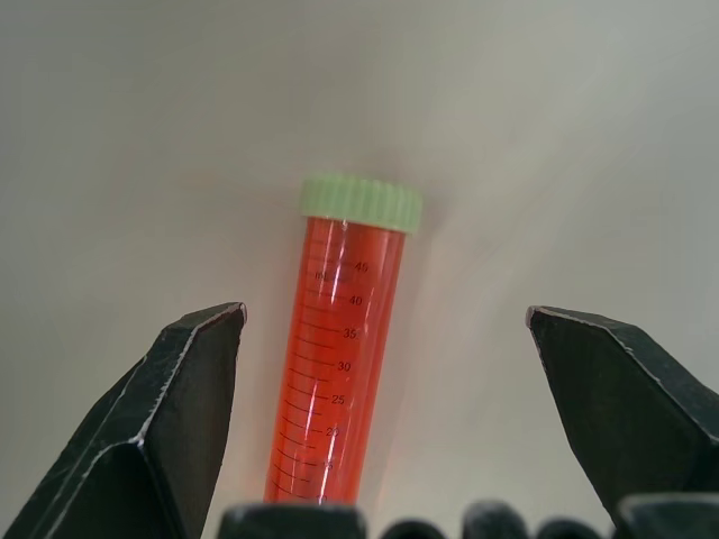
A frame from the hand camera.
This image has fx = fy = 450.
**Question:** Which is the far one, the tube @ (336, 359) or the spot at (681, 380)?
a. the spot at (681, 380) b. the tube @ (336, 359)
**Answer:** b

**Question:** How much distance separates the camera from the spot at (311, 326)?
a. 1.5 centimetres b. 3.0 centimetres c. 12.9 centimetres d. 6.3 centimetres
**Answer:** c

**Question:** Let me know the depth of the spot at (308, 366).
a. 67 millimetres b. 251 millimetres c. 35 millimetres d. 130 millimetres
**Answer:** d

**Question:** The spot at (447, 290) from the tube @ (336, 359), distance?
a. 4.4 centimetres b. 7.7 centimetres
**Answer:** a

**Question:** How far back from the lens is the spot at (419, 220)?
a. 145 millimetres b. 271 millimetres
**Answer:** a

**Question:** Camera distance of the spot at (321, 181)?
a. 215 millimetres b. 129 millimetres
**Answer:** b

